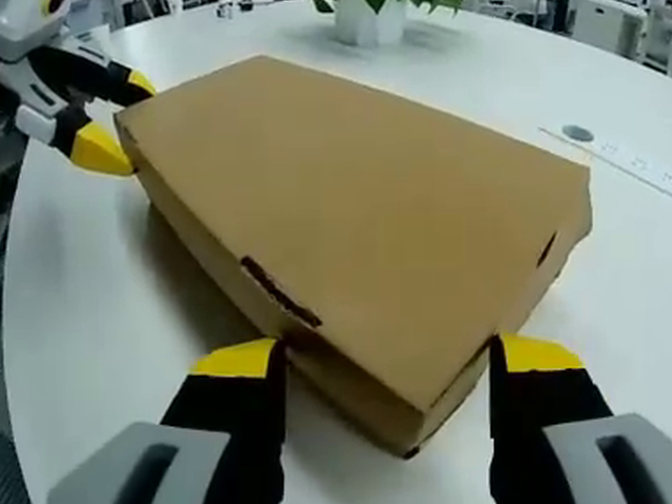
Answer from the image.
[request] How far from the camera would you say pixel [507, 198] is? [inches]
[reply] 5.6 inches
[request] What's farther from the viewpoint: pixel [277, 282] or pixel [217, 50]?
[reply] Pixel [217, 50]
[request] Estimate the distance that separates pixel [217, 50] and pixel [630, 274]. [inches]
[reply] 31.5 inches
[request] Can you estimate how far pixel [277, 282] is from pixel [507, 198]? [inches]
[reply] 3.8 inches
